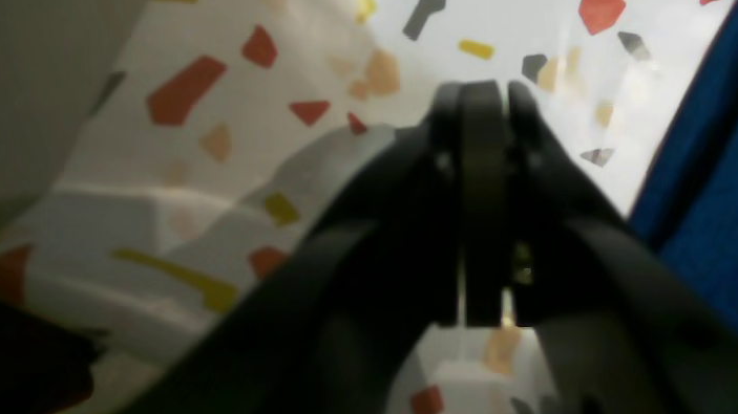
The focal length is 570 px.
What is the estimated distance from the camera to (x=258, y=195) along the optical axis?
0.16m

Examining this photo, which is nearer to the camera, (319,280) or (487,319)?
(319,280)

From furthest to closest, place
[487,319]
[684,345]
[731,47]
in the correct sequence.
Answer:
[731,47]
[487,319]
[684,345]

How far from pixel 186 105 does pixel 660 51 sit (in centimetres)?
12.9

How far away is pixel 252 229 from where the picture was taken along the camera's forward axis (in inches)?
6.13

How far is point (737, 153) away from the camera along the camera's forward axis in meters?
0.14

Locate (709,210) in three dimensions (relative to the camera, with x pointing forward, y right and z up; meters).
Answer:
(0.146, 0.095, -0.001)

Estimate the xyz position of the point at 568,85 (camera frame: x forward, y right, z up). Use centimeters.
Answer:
(15.1, 5.6, 3.4)

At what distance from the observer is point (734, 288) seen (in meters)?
0.15

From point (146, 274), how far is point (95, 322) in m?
0.01

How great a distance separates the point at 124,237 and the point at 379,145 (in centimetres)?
6.5

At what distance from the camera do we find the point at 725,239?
0.15 meters

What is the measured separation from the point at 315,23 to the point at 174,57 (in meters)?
0.04

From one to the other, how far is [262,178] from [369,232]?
3.14 inches

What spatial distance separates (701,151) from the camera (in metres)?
0.15

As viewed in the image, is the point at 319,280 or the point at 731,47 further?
the point at 731,47

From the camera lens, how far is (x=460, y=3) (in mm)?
152

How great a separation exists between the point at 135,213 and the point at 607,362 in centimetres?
12.0

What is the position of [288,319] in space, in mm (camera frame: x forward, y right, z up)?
(69, -9, -13)

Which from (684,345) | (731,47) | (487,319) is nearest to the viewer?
(684,345)

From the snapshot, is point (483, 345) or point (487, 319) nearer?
point (487, 319)

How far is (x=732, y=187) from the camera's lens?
0.14m

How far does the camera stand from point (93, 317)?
14.4 centimetres
